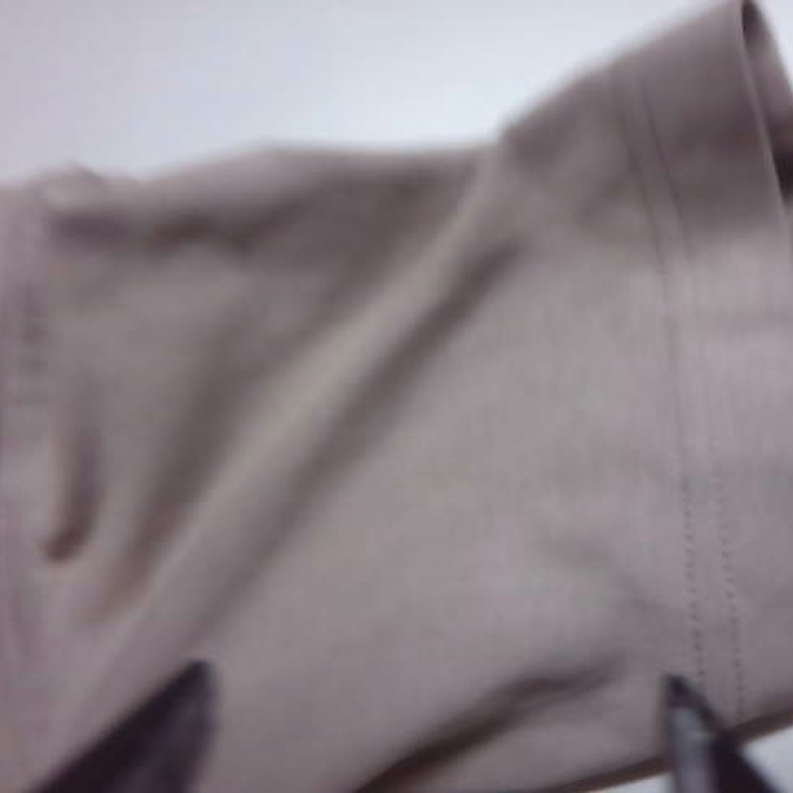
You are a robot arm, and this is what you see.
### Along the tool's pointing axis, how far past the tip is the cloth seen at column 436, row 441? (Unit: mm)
About 73 millimetres.

